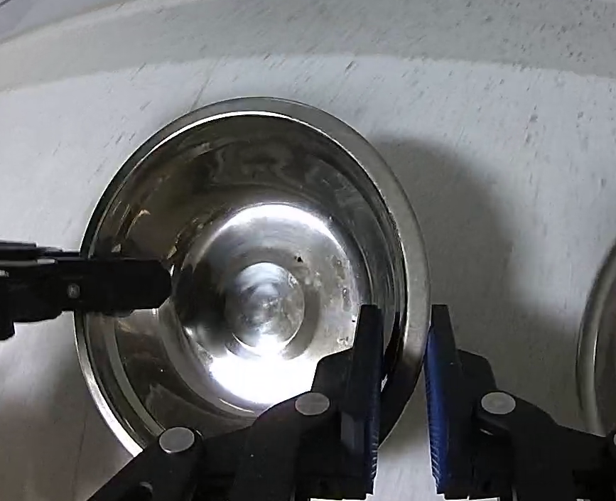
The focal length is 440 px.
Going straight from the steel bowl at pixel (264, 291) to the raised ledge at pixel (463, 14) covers 152 mm.
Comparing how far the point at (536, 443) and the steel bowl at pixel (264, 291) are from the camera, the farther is the steel bowl at pixel (264, 291).
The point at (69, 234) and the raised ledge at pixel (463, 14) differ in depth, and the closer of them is the raised ledge at pixel (463, 14).
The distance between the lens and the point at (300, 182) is 149 mm.
